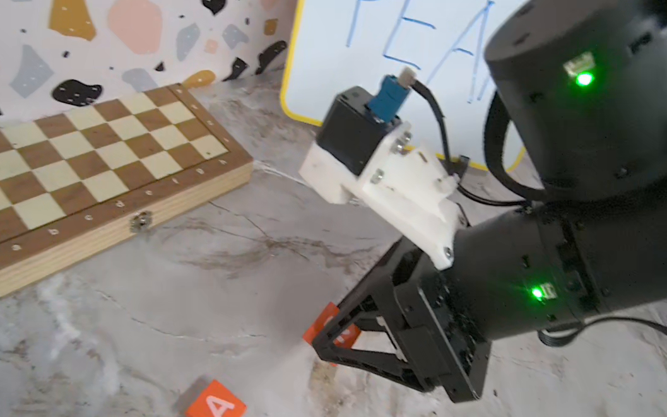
### In the actual world, point x=525, y=15 is how far from point x=592, y=198? Answer in a sentence.
I'd say 67 millimetres.

### Is point x=241, y=361 further away from the camera than point x=592, y=198?
yes

### Check which of point x=174, y=118 and point x=273, y=335 is farther from the camera. Answer in a sentence.
Point x=174, y=118 lies farther out.

### How far back from the lens is point x=353, y=252? Tell me briefly.
Maybe 418 millimetres.

### What's the distance from my viewpoint to point x=525, y=15? Tell me briefly.
About 171 millimetres.

### How far does point x=195, y=184 lie from the point of view of this shot? Answer in a sentence.
I'd say 370 millimetres.

